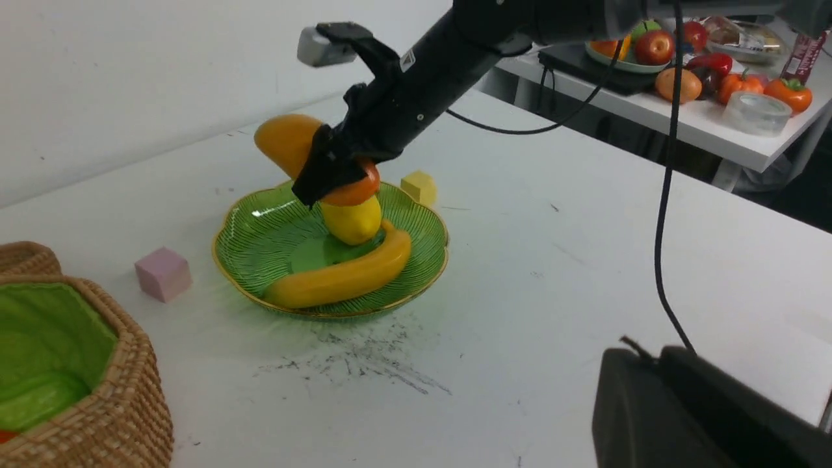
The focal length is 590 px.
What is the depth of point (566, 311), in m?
0.63
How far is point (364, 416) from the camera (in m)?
0.51
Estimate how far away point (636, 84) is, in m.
1.17
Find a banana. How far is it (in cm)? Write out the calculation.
Position in the image: (342, 281)
Edge pixels: (286, 307), (410, 238)
Size in pixels = sqrt((410 - 286)^2 + (307 - 238)^2) = 142 px
Physical size ≈ 15.2 cm
Depth = focal length * physical size / size in pixels = 590 * 15.2 / 142 = 63.2 cm
